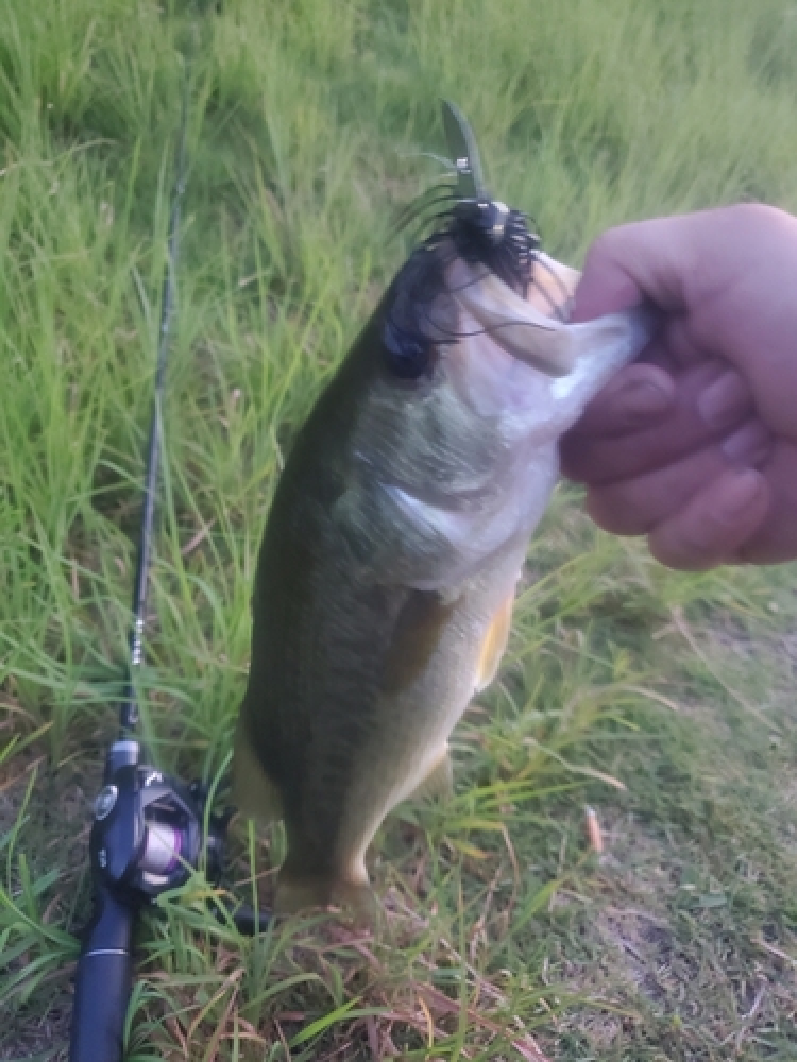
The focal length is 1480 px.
[INFO] width of the fish (centimetres): 10.1
